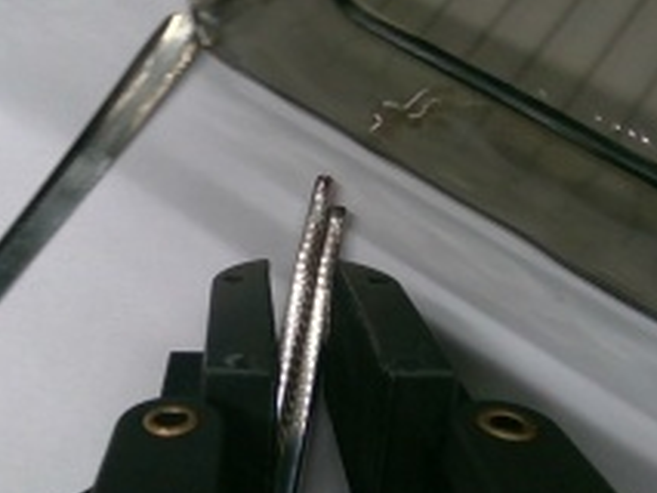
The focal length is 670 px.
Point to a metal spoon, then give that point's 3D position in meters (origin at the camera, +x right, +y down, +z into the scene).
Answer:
[26,241], at (-0.056, -0.001, 0.119)

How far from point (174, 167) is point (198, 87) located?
0.019 m

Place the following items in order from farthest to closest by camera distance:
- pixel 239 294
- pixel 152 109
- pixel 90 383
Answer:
1. pixel 152 109
2. pixel 90 383
3. pixel 239 294

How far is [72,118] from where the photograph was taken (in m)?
0.130

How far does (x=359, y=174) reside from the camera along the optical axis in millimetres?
128

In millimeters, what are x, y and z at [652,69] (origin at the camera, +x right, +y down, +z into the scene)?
(57, -32, 130)

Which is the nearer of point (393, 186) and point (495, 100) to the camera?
point (495, 100)

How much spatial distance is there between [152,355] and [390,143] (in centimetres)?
5.6

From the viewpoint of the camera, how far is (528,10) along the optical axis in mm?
133

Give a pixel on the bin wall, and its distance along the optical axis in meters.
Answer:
[578, 127], 0.095 meters

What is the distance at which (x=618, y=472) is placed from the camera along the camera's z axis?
0.356ft

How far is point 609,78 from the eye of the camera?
0.129 meters

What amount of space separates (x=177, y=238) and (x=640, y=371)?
0.080 metres

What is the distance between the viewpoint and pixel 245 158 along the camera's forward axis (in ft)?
0.421

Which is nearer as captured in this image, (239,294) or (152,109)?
(239,294)

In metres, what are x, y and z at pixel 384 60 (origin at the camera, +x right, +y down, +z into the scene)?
(0.008, -0.028, 0.105)

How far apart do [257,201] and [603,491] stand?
0.259ft

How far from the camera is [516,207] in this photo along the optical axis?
115 millimetres

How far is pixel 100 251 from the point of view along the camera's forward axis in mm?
119
